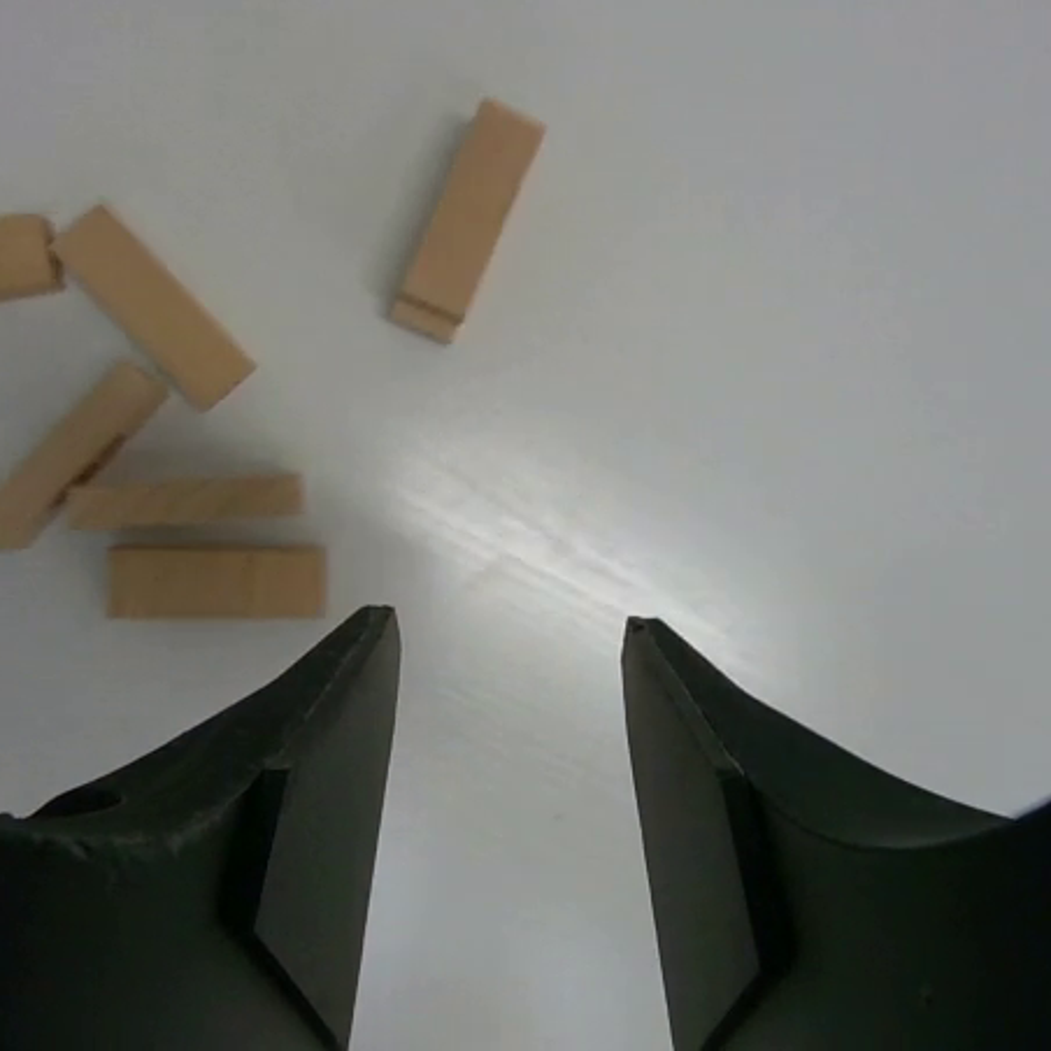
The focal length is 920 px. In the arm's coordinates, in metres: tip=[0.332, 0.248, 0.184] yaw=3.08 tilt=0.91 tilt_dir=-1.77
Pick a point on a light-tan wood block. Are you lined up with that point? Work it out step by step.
Light-tan wood block: at (126, 394)
Going straight down, the gripper lands at: (419, 583)
Error right in the picture ~ -0.100 m
Error up in the picture ~ 0.066 m
Picture right, in the arm's axes = (cos(yaw), sin(yaw)) = (cos(3.08), sin(3.08)) = (-0.998, 0.062)
Picture up, in the arm's axes = (-sin(yaw), cos(yaw)) = (-0.062, -0.998)
Move = error right * picture right + error up * picture up = -0.100 * (-0.998, 0.062) + 0.066 * (-0.062, -0.998) = (0.096, -0.072) m
Goal = tip + move = (0.332, 0.248) + (0.096, -0.072) = (0.428, 0.176) m
Length of the move = sqrt(0.096**2 + (-0.072)**2) = 0.120 m
Lined up (within 0.02 m)? 0.120 >= 0.02, so no
